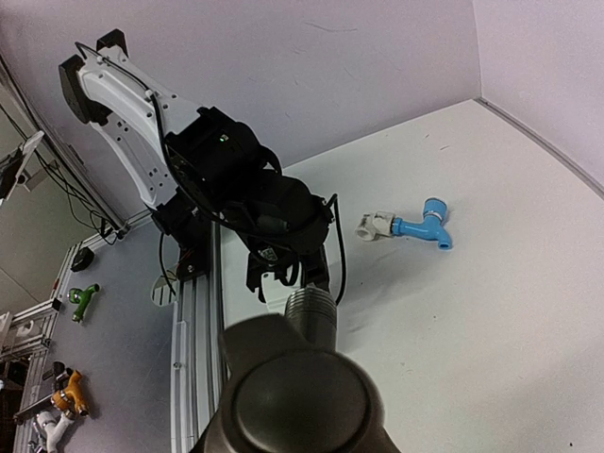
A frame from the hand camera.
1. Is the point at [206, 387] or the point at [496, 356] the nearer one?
The point at [496, 356]
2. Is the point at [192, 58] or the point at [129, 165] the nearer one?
The point at [129, 165]
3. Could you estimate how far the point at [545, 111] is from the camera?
527 millimeters
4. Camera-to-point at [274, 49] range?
613 millimeters
